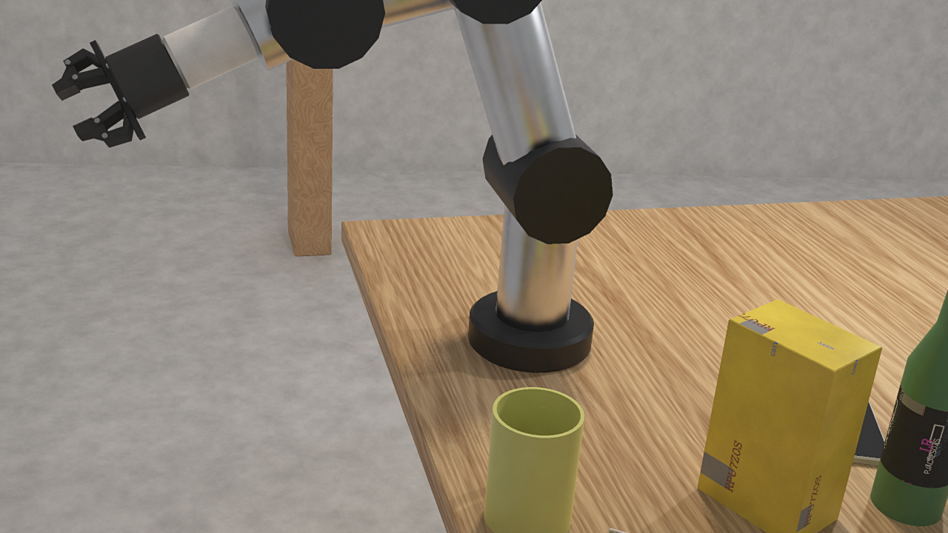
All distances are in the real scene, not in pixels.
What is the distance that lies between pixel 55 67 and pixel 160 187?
0.49 m

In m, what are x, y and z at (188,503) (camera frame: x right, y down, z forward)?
(-0.519, 0.431, 1.949)

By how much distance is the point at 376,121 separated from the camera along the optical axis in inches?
138.11

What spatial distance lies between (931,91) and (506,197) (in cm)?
312.2

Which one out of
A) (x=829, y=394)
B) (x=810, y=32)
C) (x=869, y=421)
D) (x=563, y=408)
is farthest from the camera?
(x=810, y=32)

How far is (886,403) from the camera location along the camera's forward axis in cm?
109.4

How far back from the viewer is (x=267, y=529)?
6.229 ft

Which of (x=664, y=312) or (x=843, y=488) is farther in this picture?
(x=664, y=312)

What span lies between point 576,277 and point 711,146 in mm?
2510

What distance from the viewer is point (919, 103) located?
3.71m

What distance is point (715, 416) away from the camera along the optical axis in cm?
90.5

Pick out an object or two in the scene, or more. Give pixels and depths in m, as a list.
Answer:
- mug (532,462): 0.825 m

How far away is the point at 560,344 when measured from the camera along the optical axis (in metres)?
1.09

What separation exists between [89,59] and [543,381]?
525 millimetres

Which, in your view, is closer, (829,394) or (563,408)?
(829,394)

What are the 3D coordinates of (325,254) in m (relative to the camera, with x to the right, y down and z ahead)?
(-0.407, -0.033, 2.940)

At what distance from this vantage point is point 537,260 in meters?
1.08

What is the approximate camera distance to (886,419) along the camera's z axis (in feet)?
3.50
